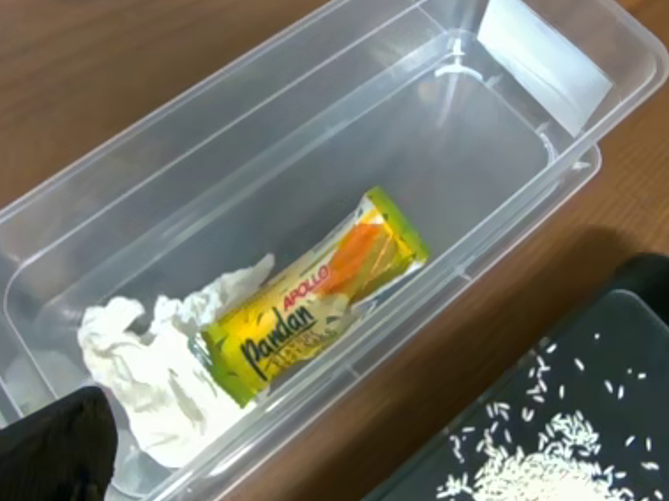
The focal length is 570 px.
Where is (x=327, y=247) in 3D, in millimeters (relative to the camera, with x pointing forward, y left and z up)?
(308, 3, 2)

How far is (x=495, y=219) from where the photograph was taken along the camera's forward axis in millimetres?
255

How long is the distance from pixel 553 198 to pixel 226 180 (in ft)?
0.648

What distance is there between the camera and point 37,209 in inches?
9.84

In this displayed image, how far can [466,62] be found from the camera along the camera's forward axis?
1.215 feet

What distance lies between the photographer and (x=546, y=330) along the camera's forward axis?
320 mm

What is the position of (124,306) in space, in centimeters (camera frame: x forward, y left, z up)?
(29.8, 10.4, -2.8)

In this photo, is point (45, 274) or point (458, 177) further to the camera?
point (458, 177)

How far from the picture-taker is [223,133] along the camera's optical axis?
294mm

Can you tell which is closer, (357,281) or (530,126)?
(357,281)

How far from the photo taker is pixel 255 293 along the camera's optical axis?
303mm

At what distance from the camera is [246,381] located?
27.9 cm

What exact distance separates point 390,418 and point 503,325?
0.270 feet

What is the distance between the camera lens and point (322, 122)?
35.0 centimetres

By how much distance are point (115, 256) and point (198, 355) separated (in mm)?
82

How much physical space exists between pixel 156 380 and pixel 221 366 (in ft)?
0.105

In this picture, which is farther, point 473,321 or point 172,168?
point 473,321

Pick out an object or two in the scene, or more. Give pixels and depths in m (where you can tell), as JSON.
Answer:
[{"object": "clear tub", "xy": [567, 64]}, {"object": "napkin", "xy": [152, 362], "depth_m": 0.286}, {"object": "wrapper", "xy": [311, 318], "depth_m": 0.298}]
